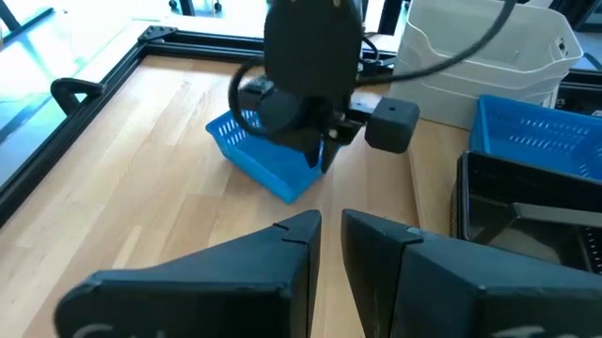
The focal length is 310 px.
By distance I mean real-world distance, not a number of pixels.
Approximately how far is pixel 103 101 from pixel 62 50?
2647 mm

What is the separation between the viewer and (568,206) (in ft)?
1.045

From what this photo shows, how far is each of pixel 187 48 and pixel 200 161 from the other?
0.335 metres

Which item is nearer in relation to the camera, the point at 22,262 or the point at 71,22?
the point at 22,262

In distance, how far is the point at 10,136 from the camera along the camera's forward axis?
1.793 meters

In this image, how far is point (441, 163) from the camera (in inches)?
16.43

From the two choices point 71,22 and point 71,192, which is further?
point 71,22

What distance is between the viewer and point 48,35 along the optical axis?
2601 mm

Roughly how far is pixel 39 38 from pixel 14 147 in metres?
1.414

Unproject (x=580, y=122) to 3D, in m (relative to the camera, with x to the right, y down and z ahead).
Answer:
(0.343, -0.063, 0.374)

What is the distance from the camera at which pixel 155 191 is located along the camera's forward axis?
1.363 ft

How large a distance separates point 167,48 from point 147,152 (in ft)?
1.016

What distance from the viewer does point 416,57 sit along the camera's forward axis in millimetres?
403

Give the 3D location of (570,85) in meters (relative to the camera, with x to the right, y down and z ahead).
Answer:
(0.586, -0.192, 0.663)

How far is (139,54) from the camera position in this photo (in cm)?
63.8

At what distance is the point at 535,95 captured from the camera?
388 mm

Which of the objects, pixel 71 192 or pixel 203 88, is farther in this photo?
pixel 203 88

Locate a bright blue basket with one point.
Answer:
(268, 168)
